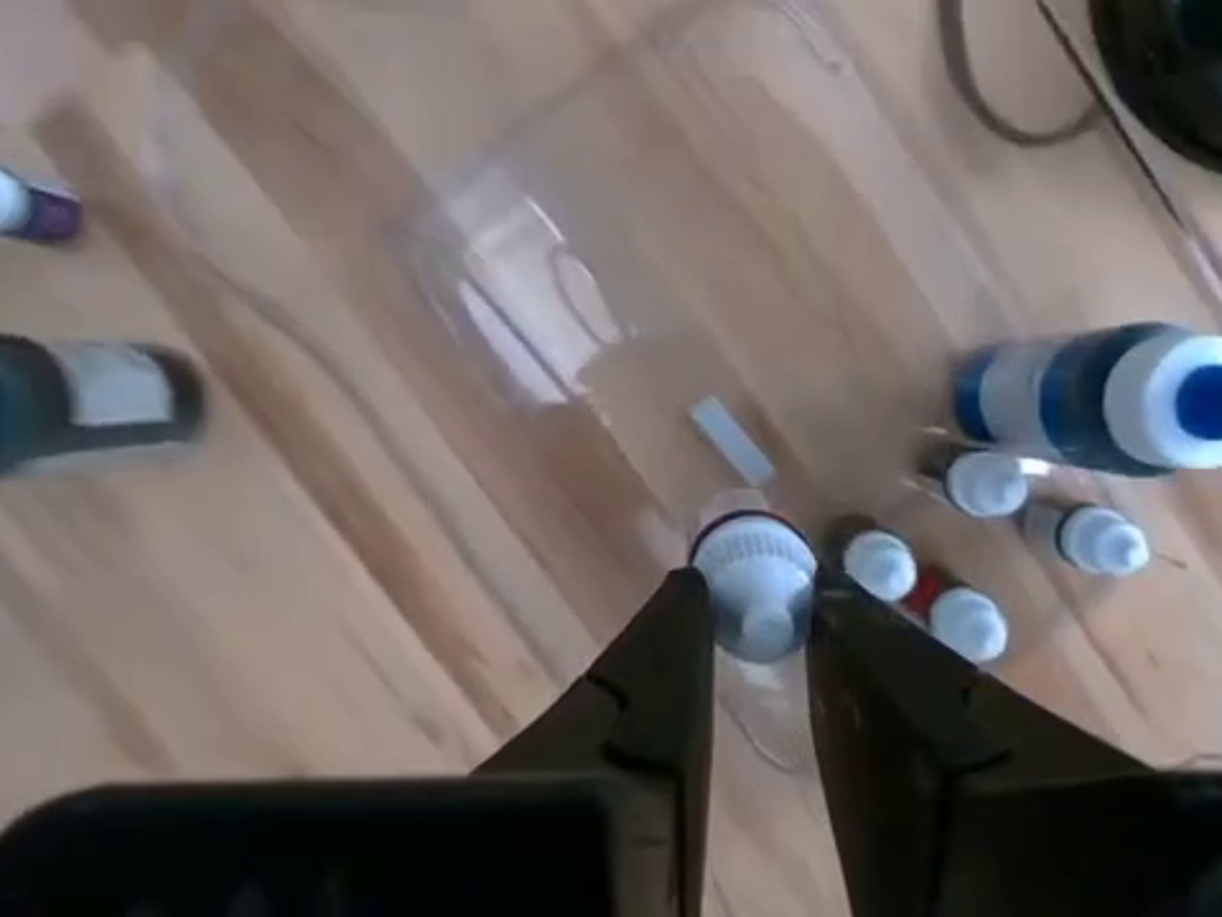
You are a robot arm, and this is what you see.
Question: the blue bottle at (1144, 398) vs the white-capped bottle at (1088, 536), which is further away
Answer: the white-capped bottle

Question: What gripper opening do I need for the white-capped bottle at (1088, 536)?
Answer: about 0.7 inches

